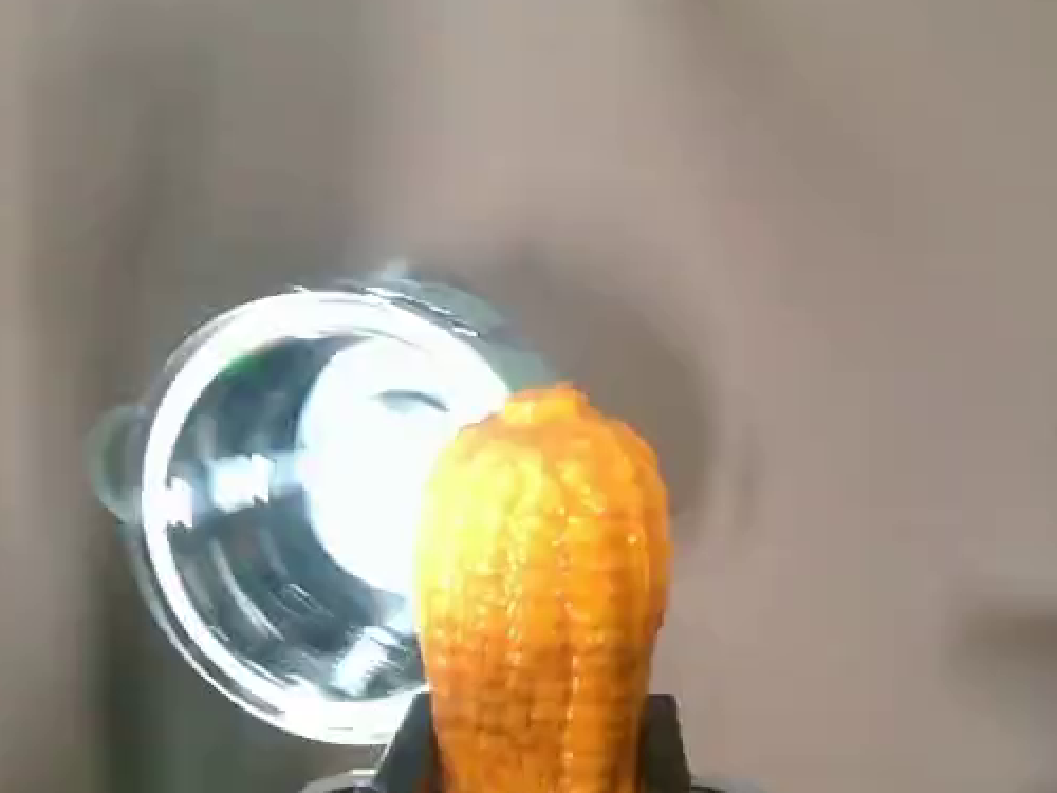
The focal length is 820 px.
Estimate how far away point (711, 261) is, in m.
0.504
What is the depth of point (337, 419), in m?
0.479
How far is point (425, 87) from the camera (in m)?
0.525
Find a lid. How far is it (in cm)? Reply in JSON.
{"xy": [263, 483], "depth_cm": 47.8}
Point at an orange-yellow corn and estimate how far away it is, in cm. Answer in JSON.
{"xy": [544, 533], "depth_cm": 12.1}
